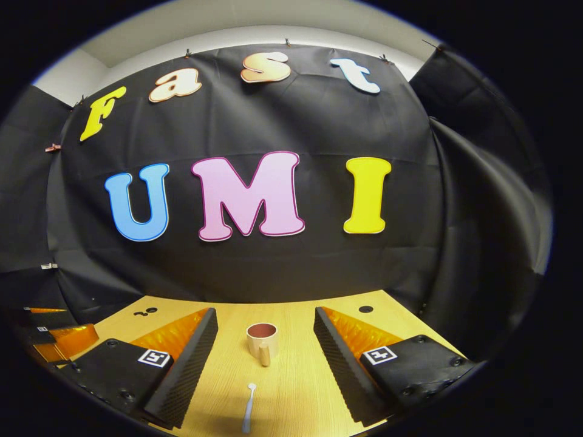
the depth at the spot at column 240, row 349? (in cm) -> Around 40.3 cm.
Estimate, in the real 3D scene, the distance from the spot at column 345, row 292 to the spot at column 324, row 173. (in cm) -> Around 51.2 cm.
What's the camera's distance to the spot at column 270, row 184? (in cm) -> Around 60.1 cm.
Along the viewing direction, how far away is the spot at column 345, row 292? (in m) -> Around 0.701 m.
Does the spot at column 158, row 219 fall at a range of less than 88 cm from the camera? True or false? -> True.
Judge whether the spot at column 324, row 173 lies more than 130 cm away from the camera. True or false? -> False.
